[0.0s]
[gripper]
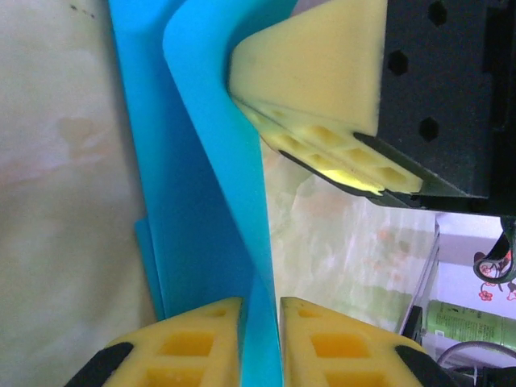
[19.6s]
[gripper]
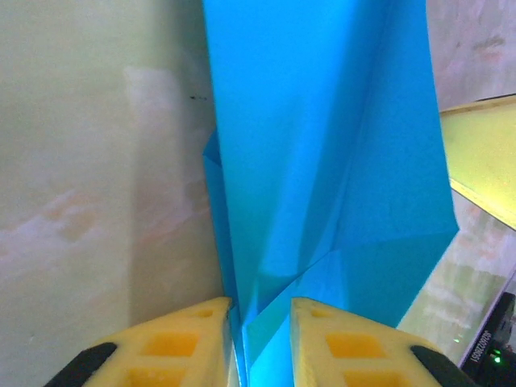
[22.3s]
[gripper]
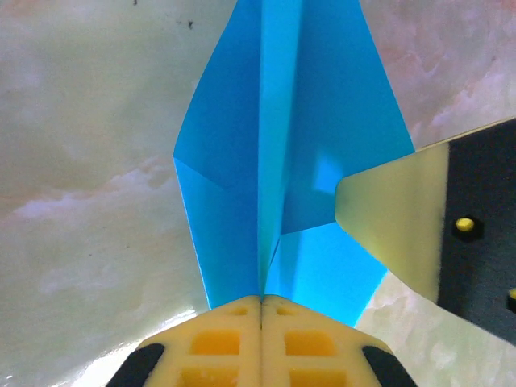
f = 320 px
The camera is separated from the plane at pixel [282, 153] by 9.7 cm.
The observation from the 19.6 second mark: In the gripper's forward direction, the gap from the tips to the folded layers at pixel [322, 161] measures 2.7 cm.
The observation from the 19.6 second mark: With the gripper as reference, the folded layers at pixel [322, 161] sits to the right.
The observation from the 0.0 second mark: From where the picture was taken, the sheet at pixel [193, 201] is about 8.5 cm away.
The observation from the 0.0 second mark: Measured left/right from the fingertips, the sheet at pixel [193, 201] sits 1.8 cm left.
